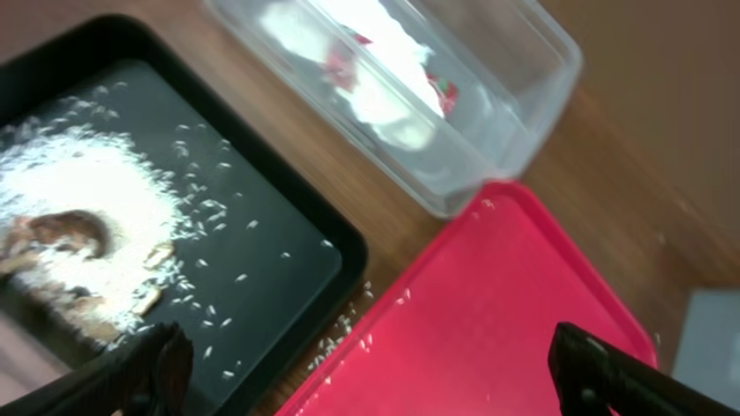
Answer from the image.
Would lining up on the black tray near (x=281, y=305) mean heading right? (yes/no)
No

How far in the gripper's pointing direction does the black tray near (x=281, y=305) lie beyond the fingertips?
About 16.7 centimetres

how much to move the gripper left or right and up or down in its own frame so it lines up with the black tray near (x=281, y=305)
Left: 7.1 centimetres, then down: 13.2 centimetres

